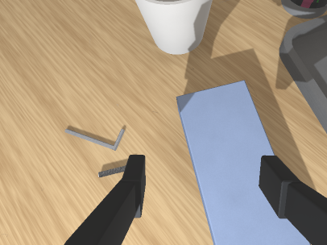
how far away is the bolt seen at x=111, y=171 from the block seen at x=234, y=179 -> Around 4.1 in.
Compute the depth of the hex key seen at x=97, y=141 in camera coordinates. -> Roughly 9.8 in.
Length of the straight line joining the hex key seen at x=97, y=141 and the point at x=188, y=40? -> 4.9 in or so.
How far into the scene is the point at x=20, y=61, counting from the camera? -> Looks like 11.6 in.
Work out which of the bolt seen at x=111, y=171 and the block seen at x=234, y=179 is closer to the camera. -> Closer: the block
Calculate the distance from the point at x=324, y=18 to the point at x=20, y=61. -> Straight line: 12.4 in.
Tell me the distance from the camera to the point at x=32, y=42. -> It's roughly 12.0 in from the lens.
